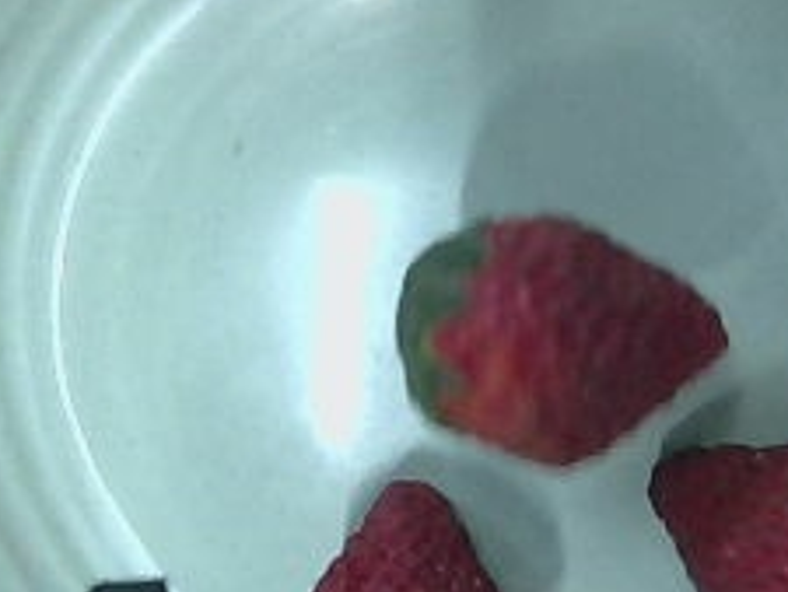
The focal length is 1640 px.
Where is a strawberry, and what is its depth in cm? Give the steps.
Pixel: (544, 334)
Edges: (407, 272), (664, 401)
Apparent span = √((664 - 407)² + (401 - 272)²) = 288 px
True span ≈ 3.6 cm
Depth = focal length · true span / apparent span = 1640 · 3.6 / 288 = 20.5 cm
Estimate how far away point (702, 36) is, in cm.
20.2
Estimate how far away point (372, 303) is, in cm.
22.5
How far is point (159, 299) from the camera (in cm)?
22.9
